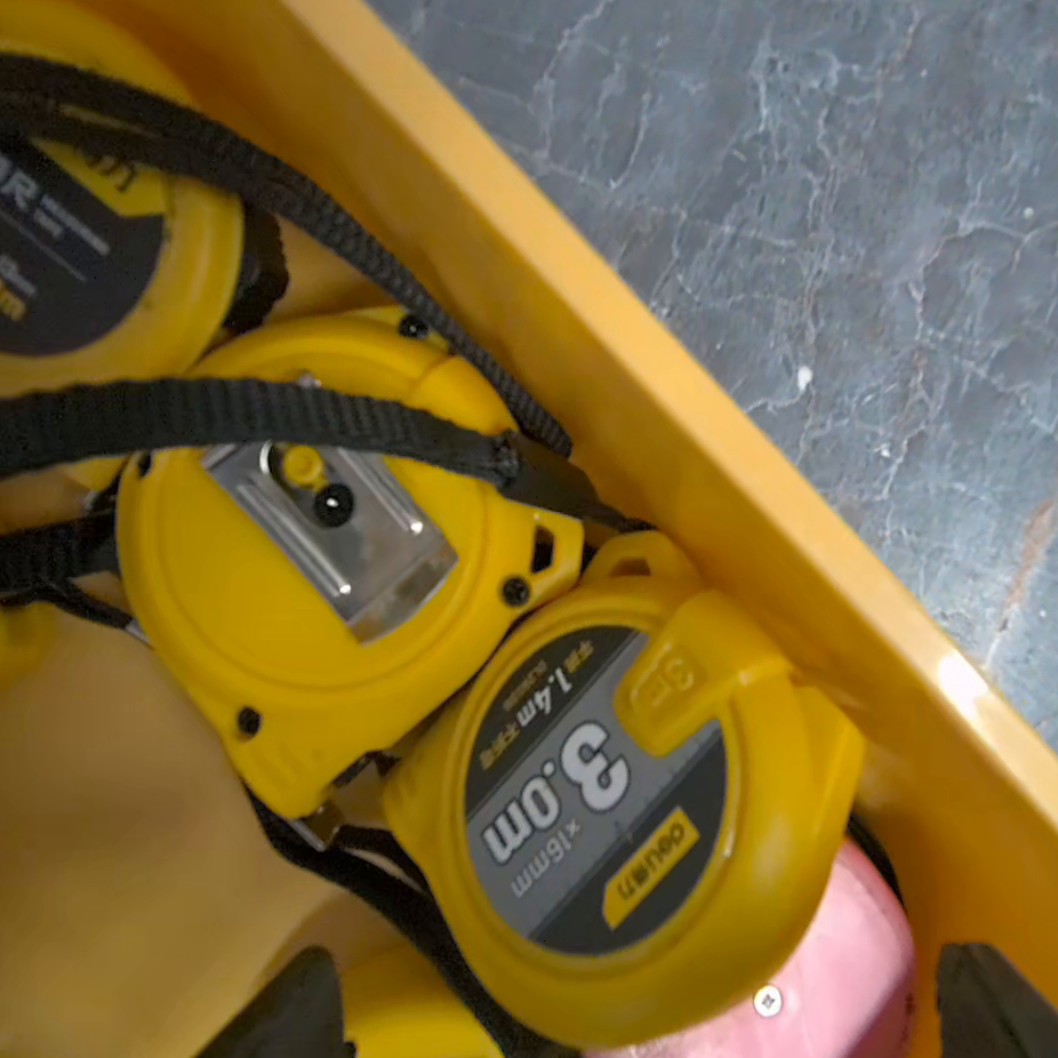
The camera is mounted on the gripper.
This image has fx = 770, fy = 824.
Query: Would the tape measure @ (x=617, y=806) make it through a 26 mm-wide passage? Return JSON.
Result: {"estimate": false}
